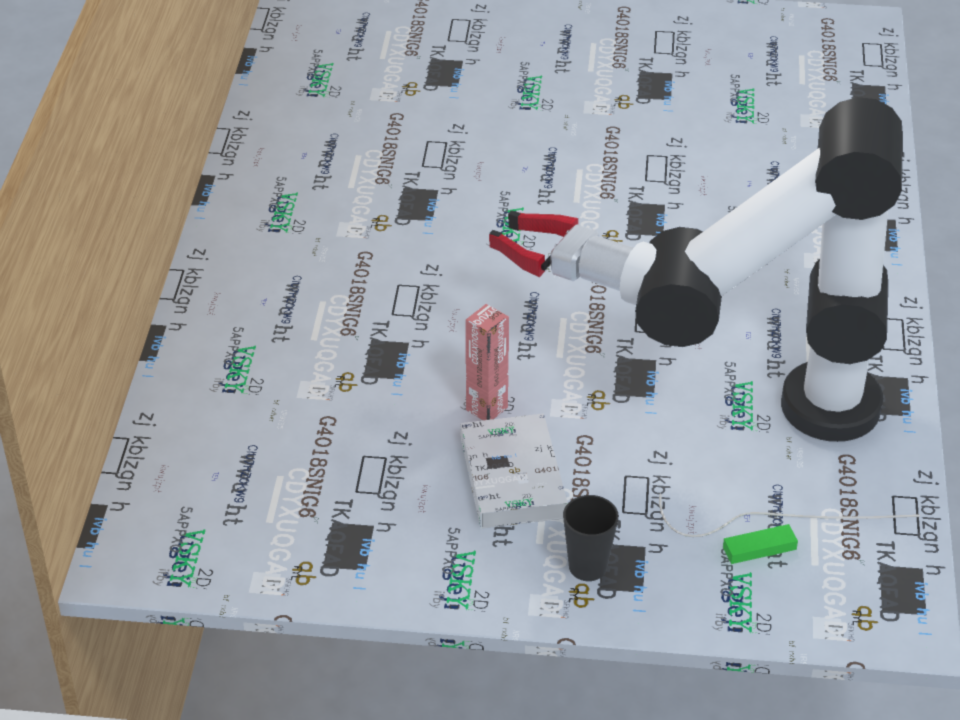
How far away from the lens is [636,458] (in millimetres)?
2793

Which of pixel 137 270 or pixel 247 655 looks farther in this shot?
pixel 247 655

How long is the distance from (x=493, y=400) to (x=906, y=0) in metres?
2.650

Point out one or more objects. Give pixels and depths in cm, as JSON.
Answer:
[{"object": "box", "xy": [487, 362], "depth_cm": 276.1}]

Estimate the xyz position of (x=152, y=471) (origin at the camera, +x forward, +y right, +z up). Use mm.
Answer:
(2774, -460, -157)

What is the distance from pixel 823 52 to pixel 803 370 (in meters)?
0.874

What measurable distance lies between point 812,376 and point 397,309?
2.121 ft

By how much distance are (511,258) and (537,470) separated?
0.296 metres

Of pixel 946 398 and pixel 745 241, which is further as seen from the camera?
pixel 946 398

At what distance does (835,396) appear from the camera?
279.3cm

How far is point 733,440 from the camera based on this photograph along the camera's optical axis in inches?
110.98

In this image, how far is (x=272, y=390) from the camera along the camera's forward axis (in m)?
2.893

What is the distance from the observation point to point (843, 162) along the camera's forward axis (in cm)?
249.5

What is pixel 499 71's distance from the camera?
3482 millimetres

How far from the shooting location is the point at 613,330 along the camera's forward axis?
9.805 feet

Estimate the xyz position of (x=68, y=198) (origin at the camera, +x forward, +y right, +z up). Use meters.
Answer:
(2.519, -0.525, 0.206)

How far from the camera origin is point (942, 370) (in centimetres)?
404.2

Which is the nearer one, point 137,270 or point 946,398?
point 137,270
